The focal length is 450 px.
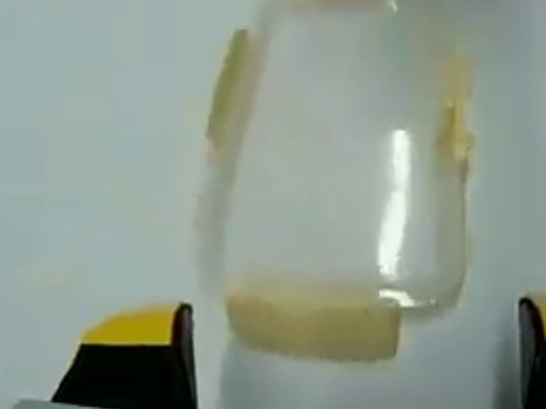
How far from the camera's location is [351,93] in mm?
206

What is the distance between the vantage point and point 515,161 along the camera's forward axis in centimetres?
17.2

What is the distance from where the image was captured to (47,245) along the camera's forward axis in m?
0.212

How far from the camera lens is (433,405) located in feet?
0.476

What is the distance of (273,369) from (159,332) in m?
0.076

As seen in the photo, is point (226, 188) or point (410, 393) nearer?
point (410, 393)

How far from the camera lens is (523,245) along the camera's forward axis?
0.519 ft

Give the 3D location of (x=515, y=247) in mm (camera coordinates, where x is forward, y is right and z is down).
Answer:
(159, 94, 21)

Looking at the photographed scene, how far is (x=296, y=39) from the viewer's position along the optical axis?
229 millimetres

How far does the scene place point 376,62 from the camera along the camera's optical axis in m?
0.210

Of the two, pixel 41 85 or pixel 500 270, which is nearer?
pixel 500 270

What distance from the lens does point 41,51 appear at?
284 mm

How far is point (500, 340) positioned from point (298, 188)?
0.104 metres

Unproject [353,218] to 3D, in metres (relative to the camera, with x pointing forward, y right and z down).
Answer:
(0.181, 0.032, 0.006)

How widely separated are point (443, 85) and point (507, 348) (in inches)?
4.89

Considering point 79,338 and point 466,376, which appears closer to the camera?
point 466,376

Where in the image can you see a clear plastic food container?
(344, 148)

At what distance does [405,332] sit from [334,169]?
7.6cm
